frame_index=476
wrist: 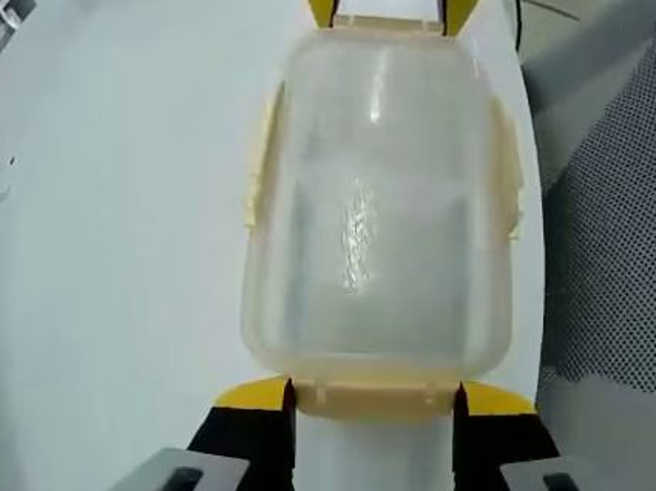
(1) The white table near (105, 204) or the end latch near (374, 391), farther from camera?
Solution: The white table.
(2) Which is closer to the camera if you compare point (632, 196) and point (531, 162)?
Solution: Point (632, 196).
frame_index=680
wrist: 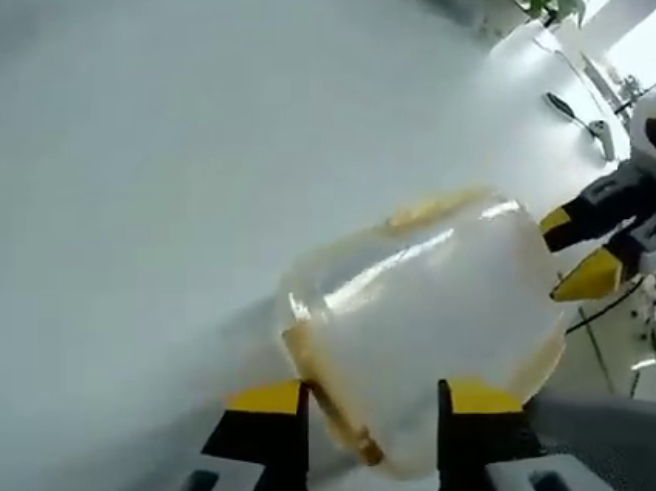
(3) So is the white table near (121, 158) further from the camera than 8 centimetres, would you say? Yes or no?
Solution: Yes.
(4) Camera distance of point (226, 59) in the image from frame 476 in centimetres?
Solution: Approximately 25.4 centimetres.
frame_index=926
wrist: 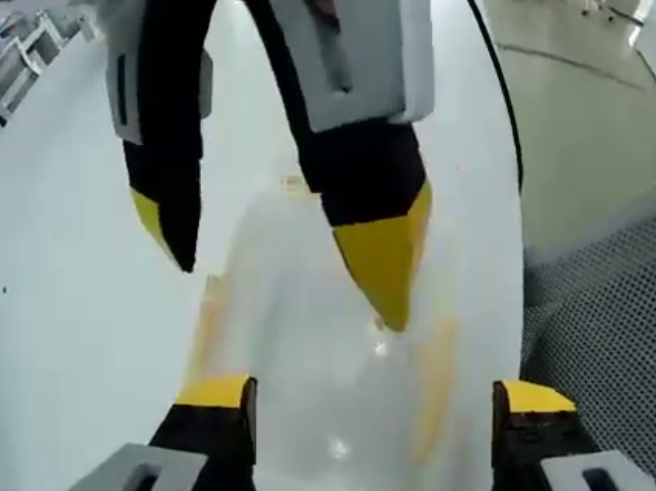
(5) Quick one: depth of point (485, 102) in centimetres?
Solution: Approximately 26.3 centimetres.
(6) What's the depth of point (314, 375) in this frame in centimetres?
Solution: Approximately 19.8 centimetres.
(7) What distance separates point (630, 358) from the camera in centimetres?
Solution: Approximately 12.0 centimetres.
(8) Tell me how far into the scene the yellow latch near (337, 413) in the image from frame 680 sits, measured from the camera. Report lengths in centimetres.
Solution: Approximately 11.6 centimetres.
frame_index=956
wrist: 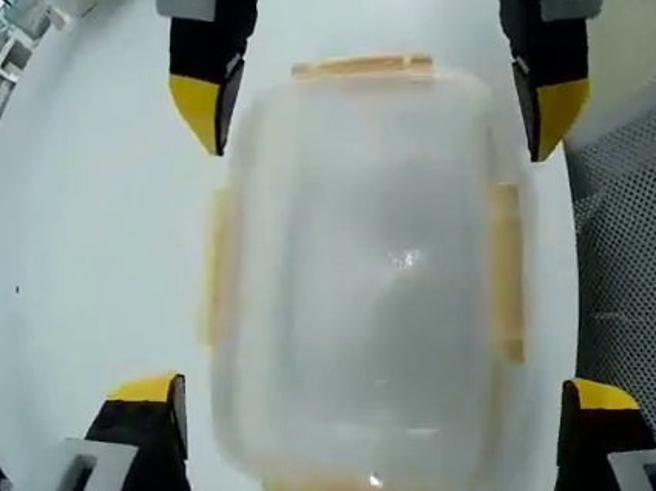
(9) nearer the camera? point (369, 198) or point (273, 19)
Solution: Point (369, 198).
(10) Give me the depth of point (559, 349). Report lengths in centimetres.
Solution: Approximately 14.2 centimetres.
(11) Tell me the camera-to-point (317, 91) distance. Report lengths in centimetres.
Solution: Approximately 20.9 centimetres.
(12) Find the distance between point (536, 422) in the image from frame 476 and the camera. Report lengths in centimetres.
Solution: Approximately 6.7 centimetres.
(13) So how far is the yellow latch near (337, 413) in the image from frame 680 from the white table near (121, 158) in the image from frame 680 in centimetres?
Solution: Approximately 20.0 centimetres.
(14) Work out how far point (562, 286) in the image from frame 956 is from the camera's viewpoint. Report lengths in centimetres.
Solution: Approximately 14.8 centimetres.
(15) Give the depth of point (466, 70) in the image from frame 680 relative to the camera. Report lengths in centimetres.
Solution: Approximately 41.2 centimetres.
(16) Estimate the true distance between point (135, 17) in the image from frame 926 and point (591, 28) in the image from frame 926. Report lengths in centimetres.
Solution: Approximately 299.9 centimetres.
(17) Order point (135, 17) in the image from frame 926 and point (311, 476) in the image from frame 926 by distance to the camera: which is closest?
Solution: Point (135, 17) in the image from frame 926.
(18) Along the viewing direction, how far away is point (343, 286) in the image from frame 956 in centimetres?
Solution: Approximately 18.1 centimetres.
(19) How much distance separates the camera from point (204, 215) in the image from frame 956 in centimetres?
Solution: Approximately 21.4 centimetres.
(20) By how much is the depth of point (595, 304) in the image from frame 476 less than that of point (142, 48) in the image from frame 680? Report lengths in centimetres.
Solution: 5.0 centimetres.
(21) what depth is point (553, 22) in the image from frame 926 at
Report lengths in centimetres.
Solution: Approximately 153.3 centimetres.
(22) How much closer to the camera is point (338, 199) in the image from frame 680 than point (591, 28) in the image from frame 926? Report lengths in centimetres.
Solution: 125.9 centimetres.
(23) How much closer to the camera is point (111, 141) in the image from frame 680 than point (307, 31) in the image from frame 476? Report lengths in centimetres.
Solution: 7.0 centimetres.
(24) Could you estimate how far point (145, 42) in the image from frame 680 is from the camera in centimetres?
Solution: Approximately 22.4 centimetres.
